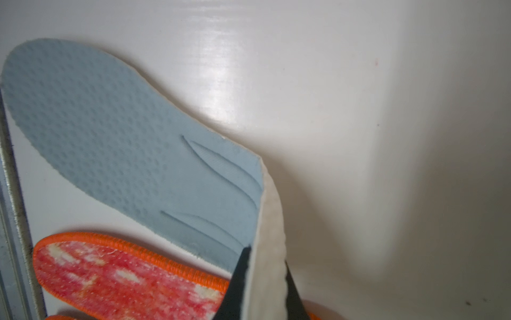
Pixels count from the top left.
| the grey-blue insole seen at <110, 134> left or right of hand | Left. |
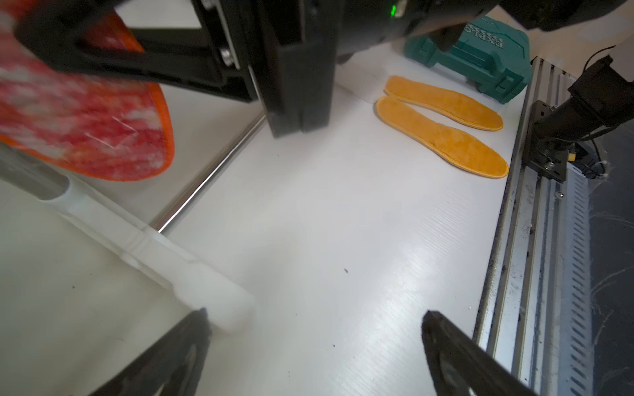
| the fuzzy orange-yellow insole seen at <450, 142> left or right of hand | Right. |
